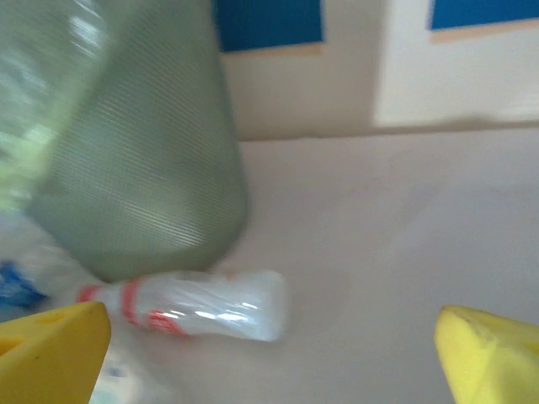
TCP advance needed to reach the bin at pixel column 135, row 168:
16.0 cm
sideways alignment to the bin at pixel column 135, row 168:
10.1 cm to the left
